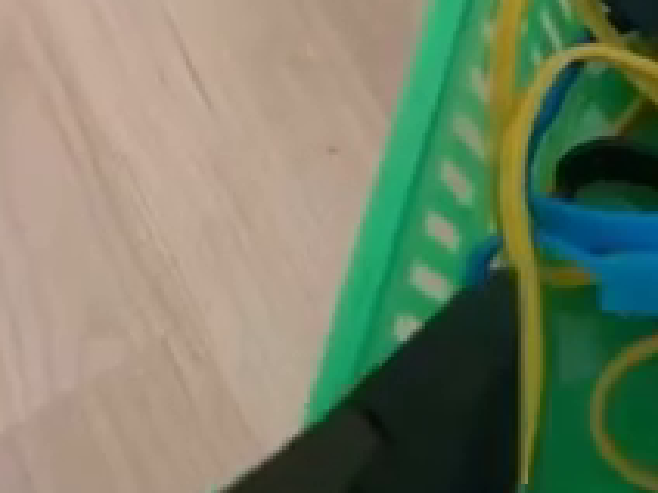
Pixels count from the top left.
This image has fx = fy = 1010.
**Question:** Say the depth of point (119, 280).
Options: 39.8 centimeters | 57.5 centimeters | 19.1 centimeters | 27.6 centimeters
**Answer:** 19.1 centimeters

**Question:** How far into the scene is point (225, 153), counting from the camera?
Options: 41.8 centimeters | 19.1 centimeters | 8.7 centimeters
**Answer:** 19.1 centimeters

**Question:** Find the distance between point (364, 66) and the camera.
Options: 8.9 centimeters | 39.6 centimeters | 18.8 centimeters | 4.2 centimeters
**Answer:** 18.8 centimeters

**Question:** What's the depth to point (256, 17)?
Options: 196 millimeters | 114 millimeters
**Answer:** 196 millimeters

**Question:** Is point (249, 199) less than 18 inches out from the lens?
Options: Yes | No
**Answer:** Yes

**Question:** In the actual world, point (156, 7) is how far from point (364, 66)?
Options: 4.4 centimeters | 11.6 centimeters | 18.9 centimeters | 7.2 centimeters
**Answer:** 4.4 centimeters

